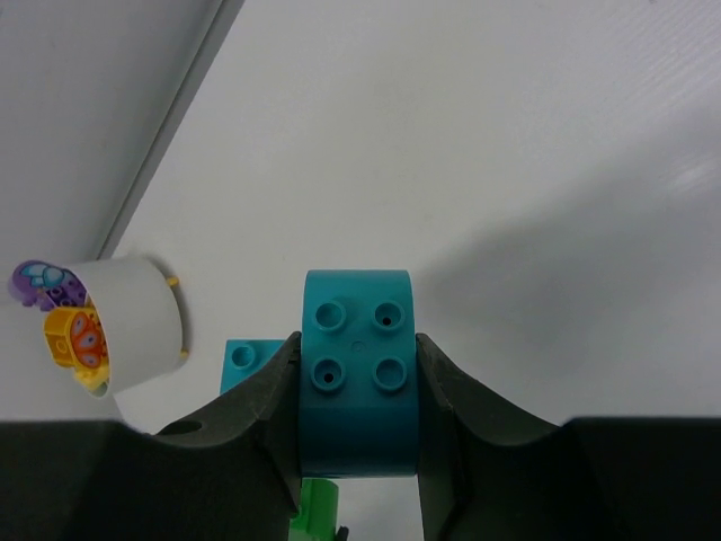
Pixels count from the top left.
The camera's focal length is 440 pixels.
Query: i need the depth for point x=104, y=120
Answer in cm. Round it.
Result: 48cm.
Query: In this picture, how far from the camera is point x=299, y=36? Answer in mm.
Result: 322mm.
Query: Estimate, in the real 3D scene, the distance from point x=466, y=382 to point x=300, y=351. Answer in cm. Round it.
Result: 5cm.
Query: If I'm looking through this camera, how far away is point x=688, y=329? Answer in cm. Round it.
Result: 21cm.
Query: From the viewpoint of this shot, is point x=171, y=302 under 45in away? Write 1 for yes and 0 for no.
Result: 1
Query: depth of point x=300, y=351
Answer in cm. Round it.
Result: 12cm.
